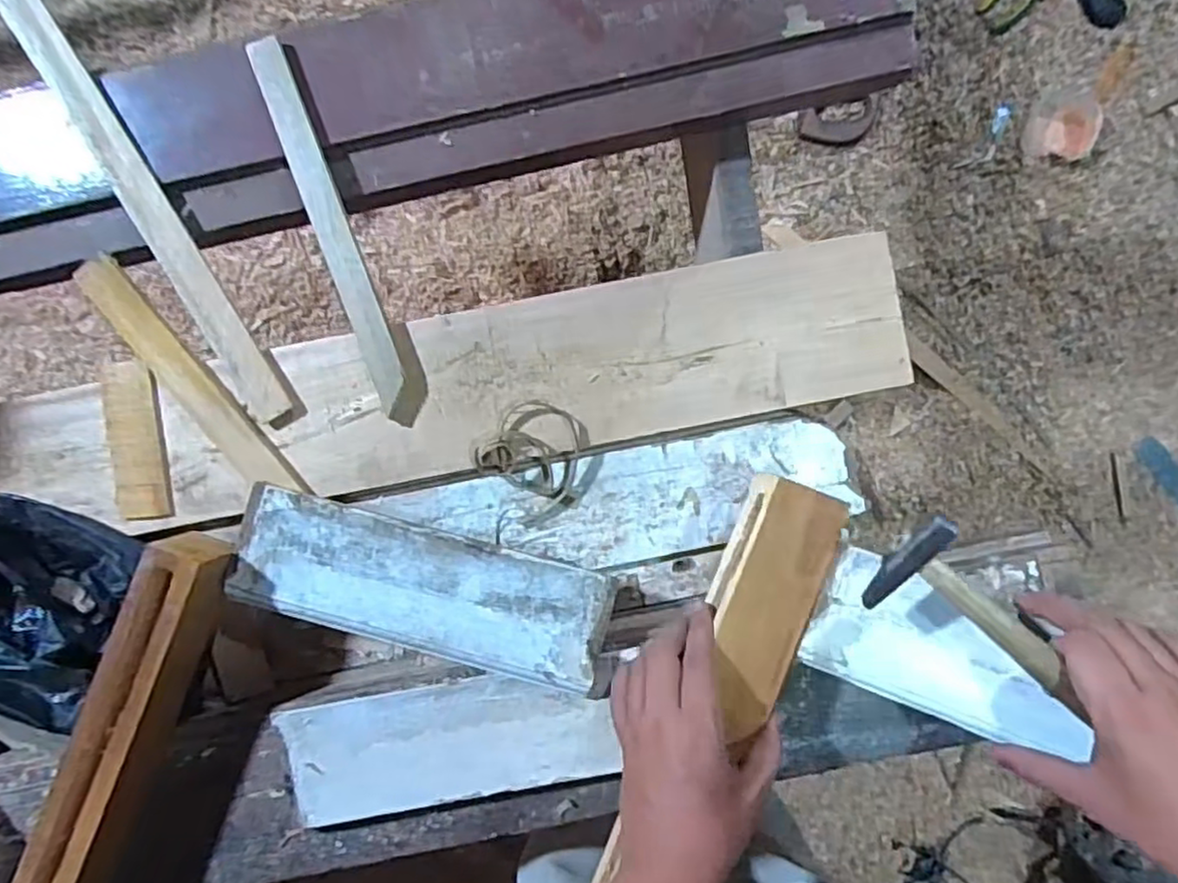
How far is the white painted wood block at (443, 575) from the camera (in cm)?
50.2
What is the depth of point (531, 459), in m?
0.51
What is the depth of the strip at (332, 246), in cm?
49.2
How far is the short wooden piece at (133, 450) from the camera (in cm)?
50.7
